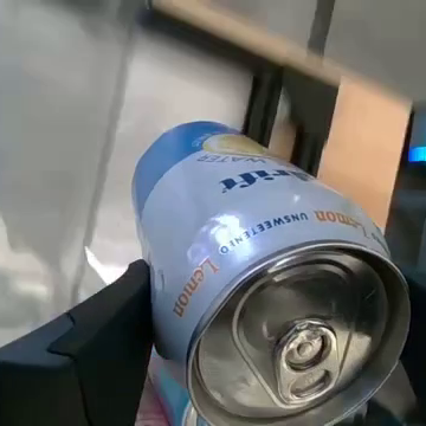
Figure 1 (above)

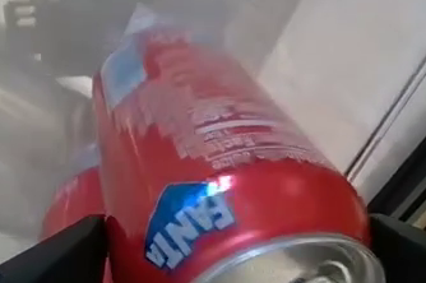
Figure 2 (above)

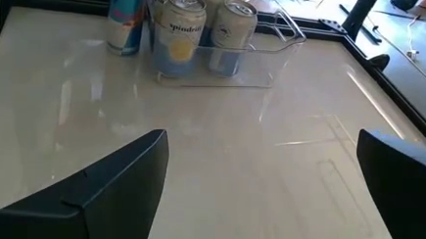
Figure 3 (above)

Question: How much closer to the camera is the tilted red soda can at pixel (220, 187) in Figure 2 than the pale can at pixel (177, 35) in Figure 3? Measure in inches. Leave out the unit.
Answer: 14.5

